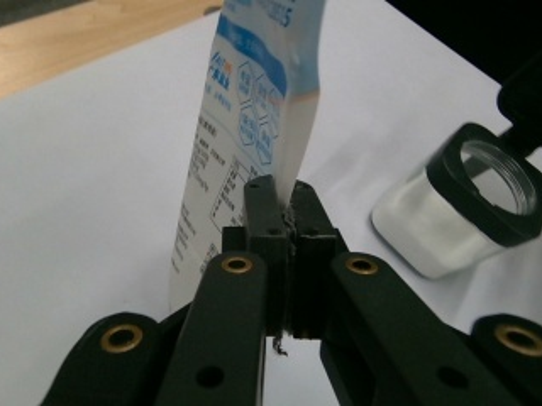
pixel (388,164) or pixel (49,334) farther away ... pixel (388,164)
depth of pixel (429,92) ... 43.6 centimetres
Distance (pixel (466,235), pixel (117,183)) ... 22.6 centimetres
